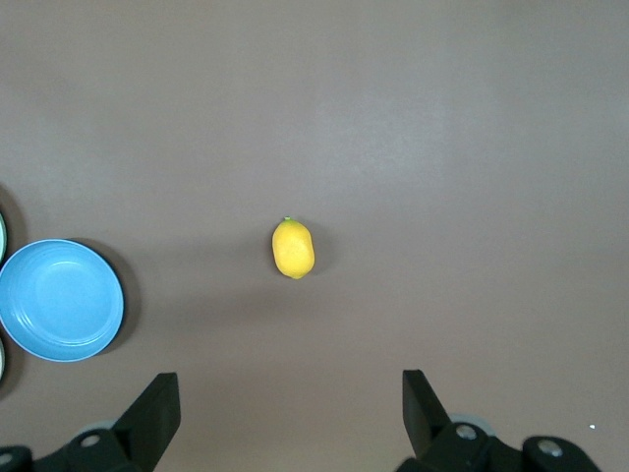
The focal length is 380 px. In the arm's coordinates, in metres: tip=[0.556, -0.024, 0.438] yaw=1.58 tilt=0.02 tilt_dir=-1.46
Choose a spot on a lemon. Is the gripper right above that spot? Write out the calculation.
Lemon: pixel (293, 249)
Spot straight below the gripper: (313, 242)
Error right in the picture ≈ -0.029 m
Error up in the picture ≈ -0.003 m
Picture right, in the arm's axes = (cos(yaw), sin(yaw)) = (cos(1.58), sin(1.58)) = (-0.009, 1.000)
Picture up, in the arm's axes = (-sin(yaw), cos(yaw)) = (-1.000, -0.009)
Move = error right × picture right + error up × picture up = -0.029 × (-0.009, 1.000) + (-0.003) × (-1.000, -0.009) = (0.003, -0.029) m
New position = tip + move = (0.556, -0.024) + (0.003, -0.029) = (0.559, -0.053) m
Distance to move = √(0.003² + (-0.029)²) = 0.029 m
Lined up (within 0.02 m)? 0.029 ≥ 0.02, so no
